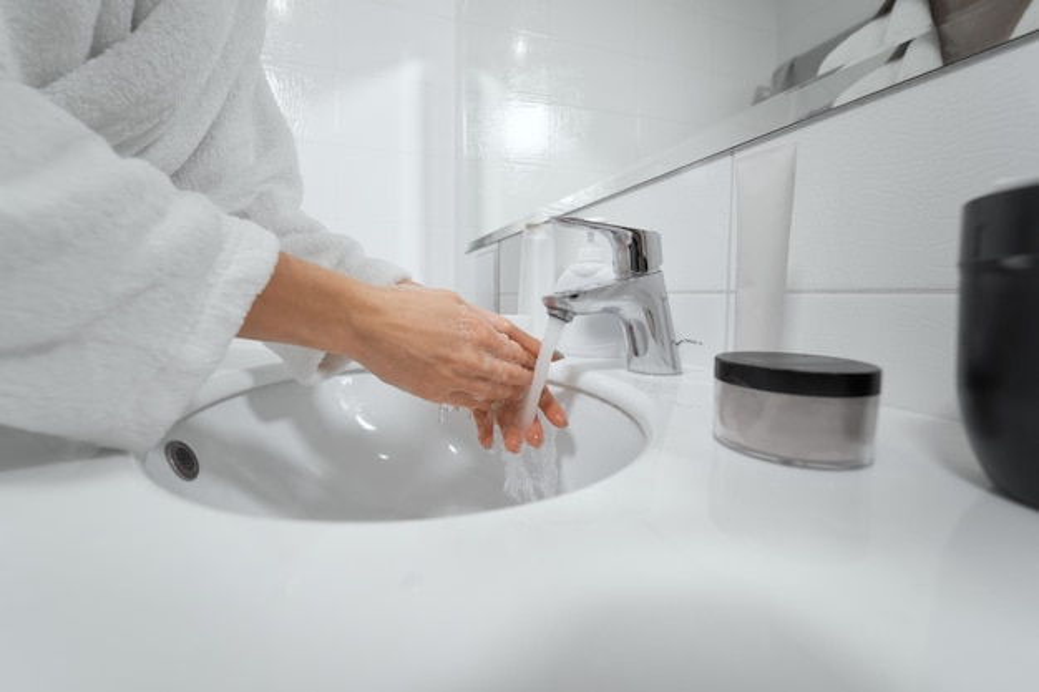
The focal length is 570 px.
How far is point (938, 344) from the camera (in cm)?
32.4
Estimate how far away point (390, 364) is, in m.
0.35
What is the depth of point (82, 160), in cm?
23.1
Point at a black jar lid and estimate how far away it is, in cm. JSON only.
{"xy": [797, 374], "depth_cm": 25.3}
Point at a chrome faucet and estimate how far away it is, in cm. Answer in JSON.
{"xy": [628, 297], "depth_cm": 42.7}
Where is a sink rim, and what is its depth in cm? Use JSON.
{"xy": [563, 375], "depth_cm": 46.5}
